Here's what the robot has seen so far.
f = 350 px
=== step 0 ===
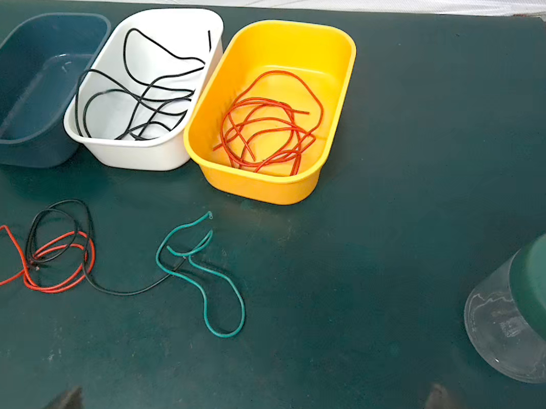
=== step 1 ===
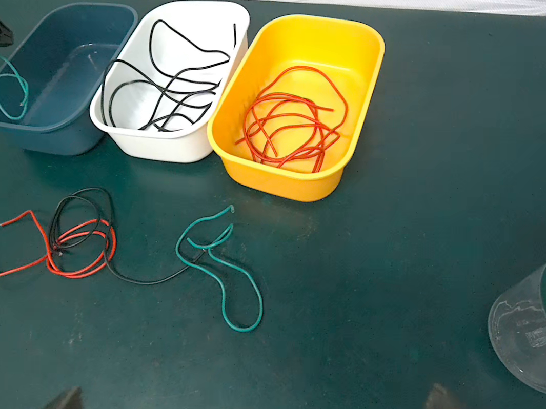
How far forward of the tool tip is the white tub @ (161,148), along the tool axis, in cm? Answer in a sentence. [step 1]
Counting only the direction the gripper points, the white tub @ (161,148) is ahead of the jaw tips by 34.0 centimeters.
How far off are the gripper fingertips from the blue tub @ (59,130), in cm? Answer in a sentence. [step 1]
The Euclidean distance from the gripper fingertips to the blue tub @ (59,130) is 42.6 centimeters.
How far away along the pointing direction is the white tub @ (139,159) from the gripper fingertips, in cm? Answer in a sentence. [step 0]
The forward distance from the fingertips along the gripper's axis to the white tub @ (139,159) is 33.6 centimeters.
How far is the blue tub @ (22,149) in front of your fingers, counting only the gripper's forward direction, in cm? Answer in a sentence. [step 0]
Measured along the approach axis, the fingertips are short of the blue tub @ (22,149) by 34.6 centimeters.
